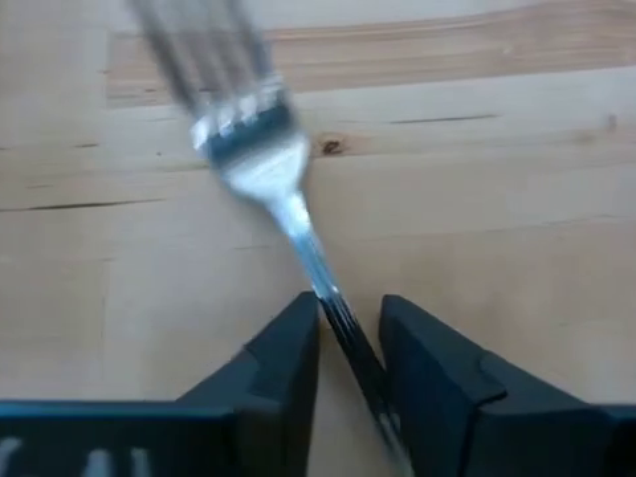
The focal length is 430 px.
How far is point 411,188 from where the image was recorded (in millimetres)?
116

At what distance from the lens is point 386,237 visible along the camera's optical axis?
4.47 inches

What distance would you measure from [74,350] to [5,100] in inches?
3.06

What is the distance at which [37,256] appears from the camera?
4.59 inches

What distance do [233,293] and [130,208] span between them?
3.7 centimetres

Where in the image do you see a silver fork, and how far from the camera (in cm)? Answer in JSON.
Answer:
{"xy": [252, 146], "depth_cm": 11.1}

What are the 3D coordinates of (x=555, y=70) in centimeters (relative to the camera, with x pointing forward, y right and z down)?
(12.4, 6.9, -4.9)

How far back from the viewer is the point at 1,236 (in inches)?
4.69

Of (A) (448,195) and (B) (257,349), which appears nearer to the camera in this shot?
(B) (257,349)

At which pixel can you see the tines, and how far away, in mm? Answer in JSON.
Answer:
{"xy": [239, 113], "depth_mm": 114}

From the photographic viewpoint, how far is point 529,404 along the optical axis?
0.057 metres

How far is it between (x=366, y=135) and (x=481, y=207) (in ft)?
0.121

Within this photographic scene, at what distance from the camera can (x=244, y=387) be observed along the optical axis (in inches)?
2.36

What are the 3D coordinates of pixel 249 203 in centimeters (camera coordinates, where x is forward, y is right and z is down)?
(11.6, -1.8, -0.9)

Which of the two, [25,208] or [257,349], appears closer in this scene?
[257,349]

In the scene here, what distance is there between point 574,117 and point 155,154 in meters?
0.119

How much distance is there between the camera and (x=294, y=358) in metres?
0.069

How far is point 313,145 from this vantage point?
0.392 feet

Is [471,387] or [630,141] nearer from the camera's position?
[471,387]
